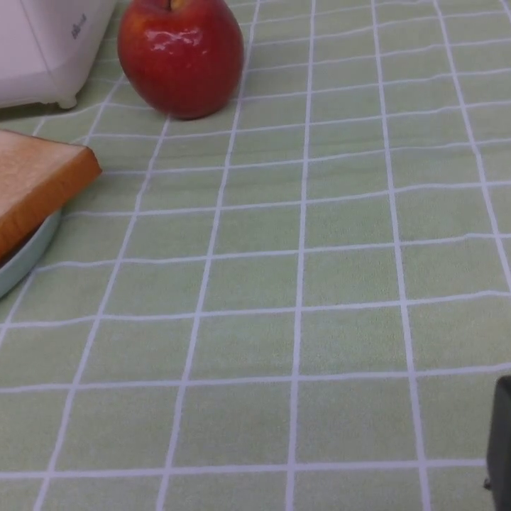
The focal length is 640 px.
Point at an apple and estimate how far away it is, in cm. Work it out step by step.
Pixel: (181, 54)
Opposite edges: (119, 59), (244, 59)
Apparent size = 244 − 119 = 125 px
True size ≈ 7.8 cm
Depth = focal length × true size / apparent size = 640 × 7.8 / 125 = 39.9 cm
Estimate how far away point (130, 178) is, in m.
0.39
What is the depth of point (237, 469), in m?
0.25
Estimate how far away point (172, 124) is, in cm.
42.7
